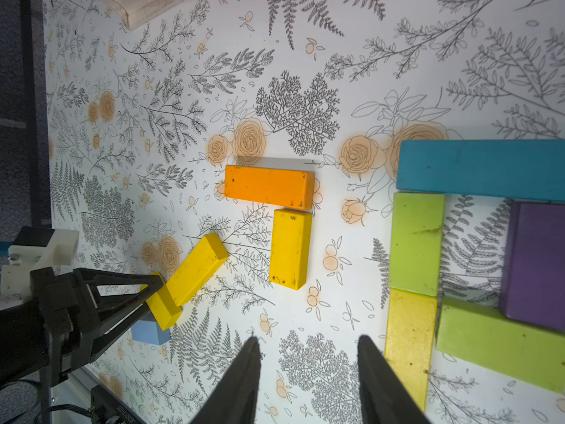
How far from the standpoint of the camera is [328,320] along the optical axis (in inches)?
7.73

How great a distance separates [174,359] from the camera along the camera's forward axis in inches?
12.36

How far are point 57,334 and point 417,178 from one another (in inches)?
11.43

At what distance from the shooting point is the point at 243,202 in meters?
0.238

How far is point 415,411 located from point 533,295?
0.381ft

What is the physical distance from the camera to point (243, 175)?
217mm

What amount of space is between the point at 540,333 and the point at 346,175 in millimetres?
140

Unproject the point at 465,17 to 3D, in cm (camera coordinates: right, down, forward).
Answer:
(11.2, -11.1, 13.5)

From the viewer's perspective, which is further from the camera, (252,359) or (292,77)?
(292,77)

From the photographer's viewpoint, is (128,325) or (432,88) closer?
(432,88)

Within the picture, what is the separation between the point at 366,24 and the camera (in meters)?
0.166

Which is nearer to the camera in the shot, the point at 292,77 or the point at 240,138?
the point at 292,77

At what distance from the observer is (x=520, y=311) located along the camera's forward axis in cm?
11.8

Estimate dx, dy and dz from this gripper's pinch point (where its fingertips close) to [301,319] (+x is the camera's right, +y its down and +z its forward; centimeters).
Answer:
(0.8, 3.8, 11.6)

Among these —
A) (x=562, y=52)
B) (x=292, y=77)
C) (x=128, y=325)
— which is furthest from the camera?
(x=128, y=325)

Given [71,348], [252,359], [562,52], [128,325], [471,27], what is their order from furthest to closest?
[128,325] → [71,348] → [471,27] → [562,52] → [252,359]

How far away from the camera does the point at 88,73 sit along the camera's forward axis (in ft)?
1.239

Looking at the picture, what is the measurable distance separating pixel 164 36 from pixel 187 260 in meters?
0.236

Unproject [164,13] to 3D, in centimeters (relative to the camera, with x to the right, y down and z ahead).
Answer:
(-13.0, -20.7, 28.2)

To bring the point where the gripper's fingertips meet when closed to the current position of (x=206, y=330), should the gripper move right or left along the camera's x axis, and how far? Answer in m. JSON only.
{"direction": "left", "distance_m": 0.094}

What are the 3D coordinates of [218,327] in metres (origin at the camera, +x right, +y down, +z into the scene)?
(-0.069, 0.118, 0.267)

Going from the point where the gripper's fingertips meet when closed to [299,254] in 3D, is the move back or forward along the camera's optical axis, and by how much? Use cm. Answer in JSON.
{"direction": "forward", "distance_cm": 9.7}

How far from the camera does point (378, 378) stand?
0.068 meters

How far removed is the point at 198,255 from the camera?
0.253m

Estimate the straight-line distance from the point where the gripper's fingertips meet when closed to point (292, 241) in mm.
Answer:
103

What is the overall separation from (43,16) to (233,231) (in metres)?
0.515

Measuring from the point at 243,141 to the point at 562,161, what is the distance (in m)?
0.221
